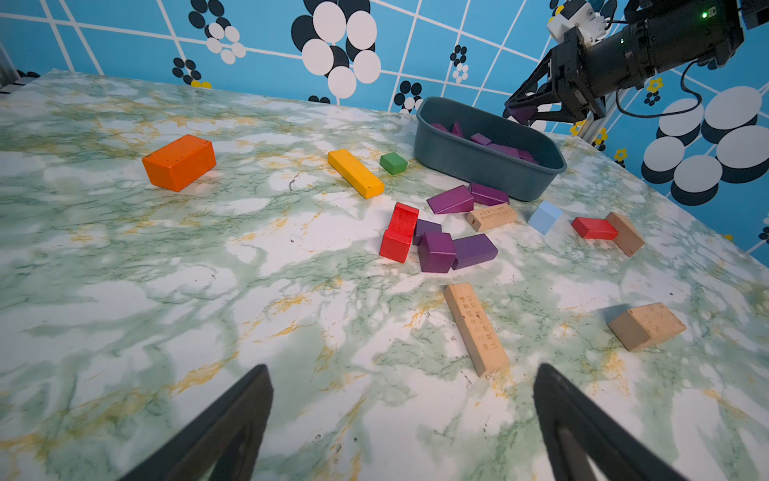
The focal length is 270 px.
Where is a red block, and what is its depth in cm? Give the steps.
Pixel: (591, 227)
Endpoints: (573, 227), (616, 230)
Size in the image = sqrt((616 - 573)^2 + (230 - 227)^2) = 43 px
Actual size ≈ 6.5 cm
Distance = focal length * actual size / size in the image = 270 * 6.5 / 43 = 40.8 cm
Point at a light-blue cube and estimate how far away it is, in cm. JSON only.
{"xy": [548, 213], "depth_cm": 37.2}
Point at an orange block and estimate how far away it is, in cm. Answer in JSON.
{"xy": [174, 166], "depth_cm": 26.5}
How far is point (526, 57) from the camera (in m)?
0.620
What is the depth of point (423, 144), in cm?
41.9
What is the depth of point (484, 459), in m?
0.181
